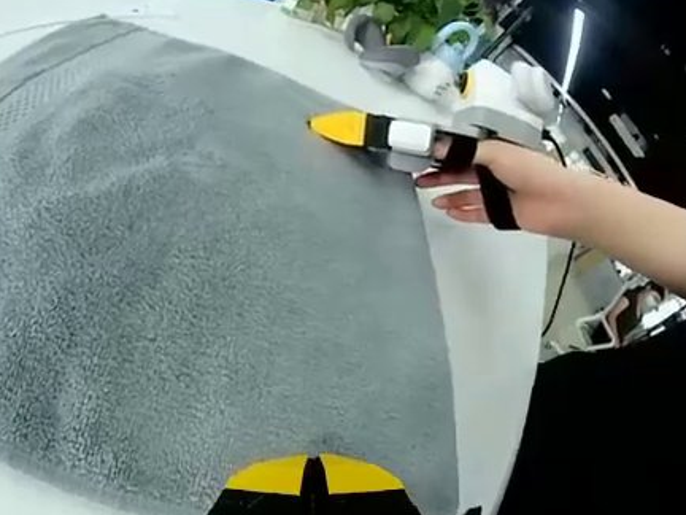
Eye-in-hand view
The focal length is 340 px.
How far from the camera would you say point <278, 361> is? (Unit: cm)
12.5 centimeters
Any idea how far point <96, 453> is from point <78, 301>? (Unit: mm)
54 millimeters
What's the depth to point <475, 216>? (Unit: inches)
10.8 inches
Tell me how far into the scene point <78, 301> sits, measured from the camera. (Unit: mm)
92 millimeters
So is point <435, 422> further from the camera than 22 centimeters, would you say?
no
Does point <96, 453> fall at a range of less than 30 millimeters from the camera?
no
